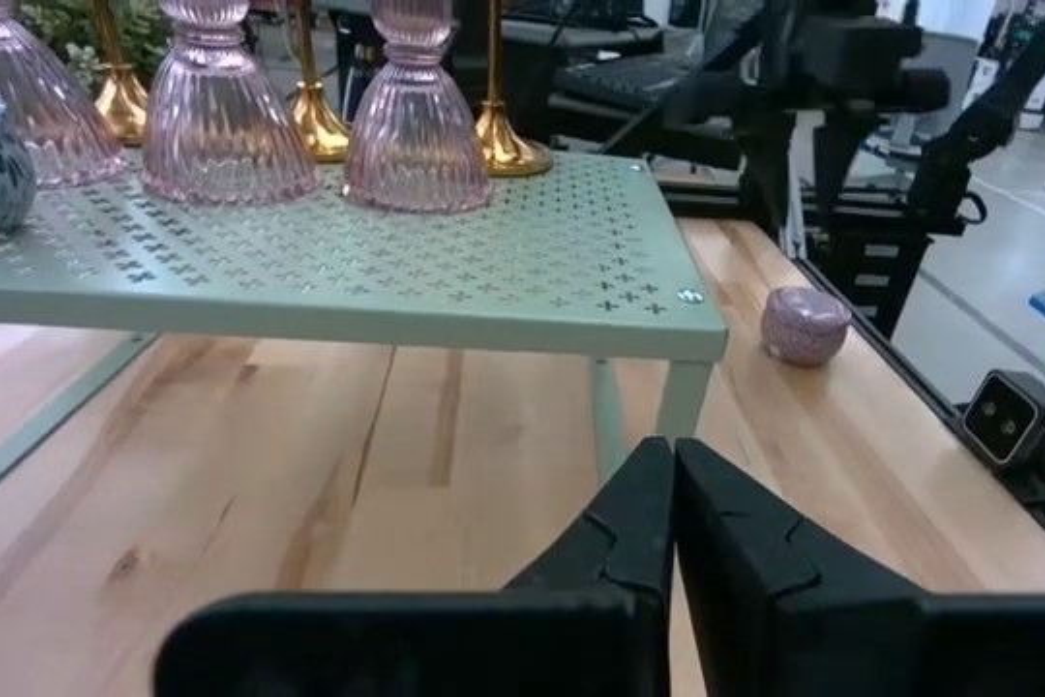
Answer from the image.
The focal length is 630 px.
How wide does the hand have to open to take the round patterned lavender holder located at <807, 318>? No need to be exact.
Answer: About 6 cm.
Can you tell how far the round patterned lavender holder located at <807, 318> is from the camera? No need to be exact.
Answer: 44 cm, roughly.
